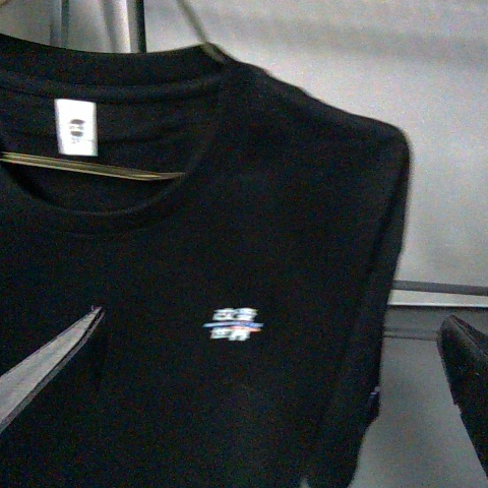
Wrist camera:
The straight-line distance between the gripper tips and the black T-shirt at 230,338 is 218 millimetres.
